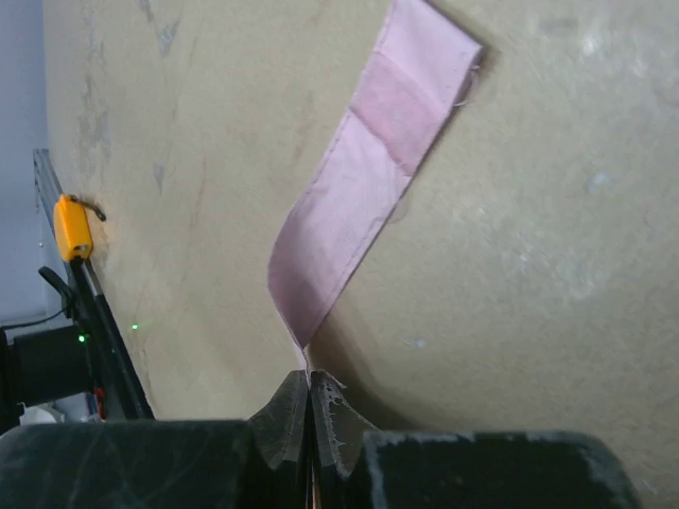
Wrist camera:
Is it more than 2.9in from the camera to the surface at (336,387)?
yes

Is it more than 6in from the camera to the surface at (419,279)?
no

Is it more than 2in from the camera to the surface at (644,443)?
yes

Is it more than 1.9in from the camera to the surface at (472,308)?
yes

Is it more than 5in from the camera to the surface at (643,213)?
no

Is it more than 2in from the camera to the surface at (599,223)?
yes

